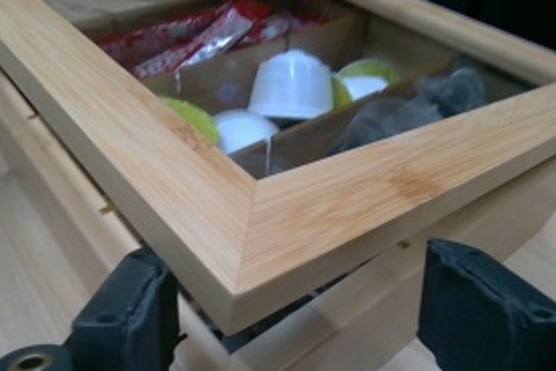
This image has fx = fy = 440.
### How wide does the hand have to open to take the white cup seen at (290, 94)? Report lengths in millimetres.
Close to 39 mm.

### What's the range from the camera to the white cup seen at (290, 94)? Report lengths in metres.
It's about 0.220 m away.

